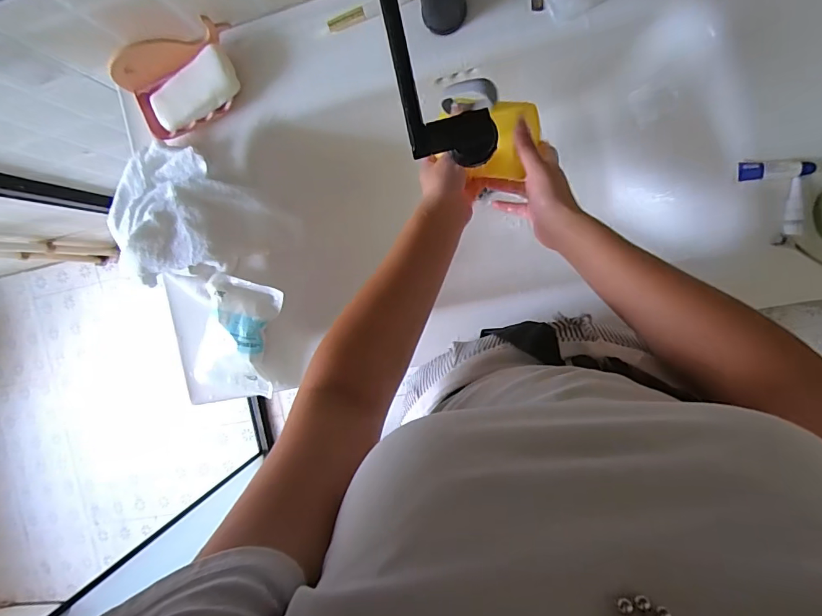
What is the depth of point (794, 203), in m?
0.47
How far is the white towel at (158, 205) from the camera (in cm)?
56.6
